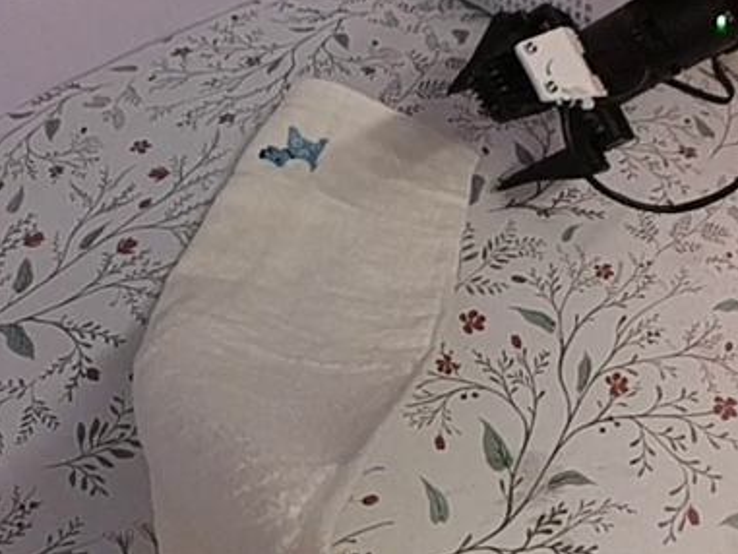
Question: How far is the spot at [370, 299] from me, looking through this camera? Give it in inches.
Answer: It's roughly 16 inches from the lens.

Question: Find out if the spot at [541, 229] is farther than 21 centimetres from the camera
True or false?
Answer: True.

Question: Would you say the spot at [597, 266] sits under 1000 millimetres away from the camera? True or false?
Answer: True.

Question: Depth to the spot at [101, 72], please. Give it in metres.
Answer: Somewhere near 0.57 metres.

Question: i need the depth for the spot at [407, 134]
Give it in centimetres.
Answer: Estimated at 50 centimetres.

